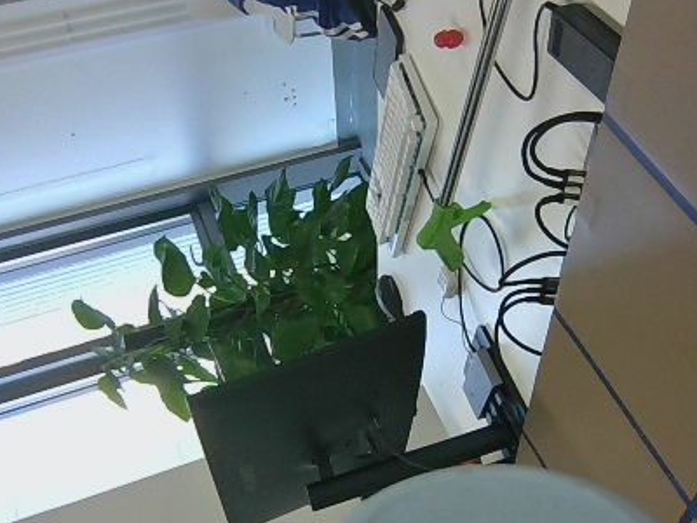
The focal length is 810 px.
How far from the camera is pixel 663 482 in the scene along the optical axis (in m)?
0.695

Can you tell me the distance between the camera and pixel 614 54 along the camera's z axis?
0.689 m

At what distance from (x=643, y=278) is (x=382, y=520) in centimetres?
56.3

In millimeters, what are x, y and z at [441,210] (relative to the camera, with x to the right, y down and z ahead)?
(116, -64, 1005)

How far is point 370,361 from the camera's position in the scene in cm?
106.4

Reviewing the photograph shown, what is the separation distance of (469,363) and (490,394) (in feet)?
0.373

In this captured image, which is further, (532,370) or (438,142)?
(438,142)

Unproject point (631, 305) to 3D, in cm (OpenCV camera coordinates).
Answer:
(23.9, 3.7, 67.0)

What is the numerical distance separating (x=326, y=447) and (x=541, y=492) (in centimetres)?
108.6

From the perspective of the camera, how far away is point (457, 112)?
43.55 inches

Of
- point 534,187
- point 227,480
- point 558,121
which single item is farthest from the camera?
point 227,480

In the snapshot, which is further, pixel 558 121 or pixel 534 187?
pixel 534 187

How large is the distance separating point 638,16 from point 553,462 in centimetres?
54.7

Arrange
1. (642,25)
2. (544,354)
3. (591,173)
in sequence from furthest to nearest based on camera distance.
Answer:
(544,354) → (591,173) → (642,25)

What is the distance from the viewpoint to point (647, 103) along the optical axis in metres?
0.577

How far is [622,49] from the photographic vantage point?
586 millimetres

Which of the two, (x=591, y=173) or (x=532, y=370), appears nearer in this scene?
(x=591, y=173)

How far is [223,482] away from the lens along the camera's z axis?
115.0cm

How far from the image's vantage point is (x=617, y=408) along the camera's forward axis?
0.741 m

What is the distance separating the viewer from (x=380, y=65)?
4.427 ft

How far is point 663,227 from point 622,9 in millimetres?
215

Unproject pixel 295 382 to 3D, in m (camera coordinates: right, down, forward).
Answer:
(-0.068, 0.155, 1.032)

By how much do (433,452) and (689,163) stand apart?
0.750 meters
